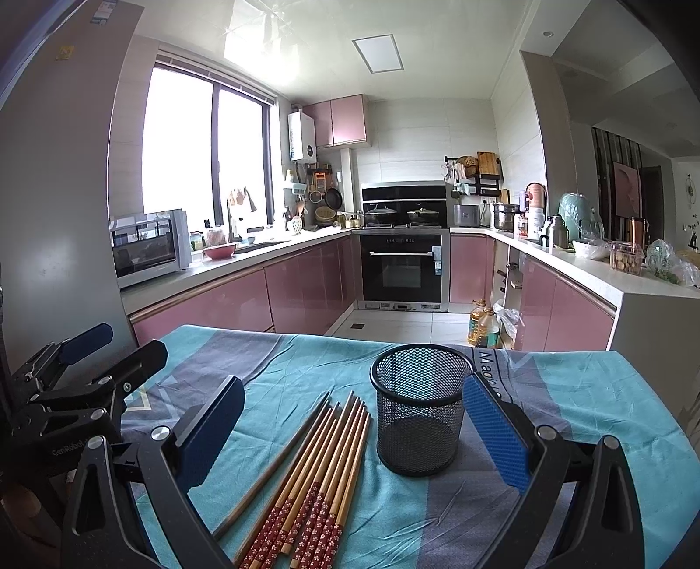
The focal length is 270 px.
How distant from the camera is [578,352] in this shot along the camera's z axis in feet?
1.09

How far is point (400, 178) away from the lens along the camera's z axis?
2.68 metres

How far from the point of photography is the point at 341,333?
2208 mm

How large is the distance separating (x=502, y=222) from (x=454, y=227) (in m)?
0.50

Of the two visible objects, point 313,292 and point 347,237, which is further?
point 347,237

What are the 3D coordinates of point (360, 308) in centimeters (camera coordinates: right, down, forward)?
(8.8, 5.0, 271.3)

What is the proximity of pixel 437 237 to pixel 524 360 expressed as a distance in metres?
2.08

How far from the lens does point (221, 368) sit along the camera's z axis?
0.40 metres

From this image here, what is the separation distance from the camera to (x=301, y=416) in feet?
0.97

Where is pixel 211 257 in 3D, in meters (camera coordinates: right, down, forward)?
(-0.685, -0.224, 1.174)

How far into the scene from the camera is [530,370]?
12.62 inches

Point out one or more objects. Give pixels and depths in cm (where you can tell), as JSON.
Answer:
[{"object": "cloth-covered table", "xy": [590, 394]}, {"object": "black mesh cup", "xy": [419, 407]}, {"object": "oven", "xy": [403, 267], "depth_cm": 245.0}]

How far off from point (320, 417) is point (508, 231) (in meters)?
2.09

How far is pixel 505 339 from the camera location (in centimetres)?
153.9

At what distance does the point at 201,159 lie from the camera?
4.831 feet

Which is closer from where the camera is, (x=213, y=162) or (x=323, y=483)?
(x=323, y=483)

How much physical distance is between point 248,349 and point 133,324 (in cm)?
44.8

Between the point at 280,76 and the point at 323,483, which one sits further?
the point at 280,76
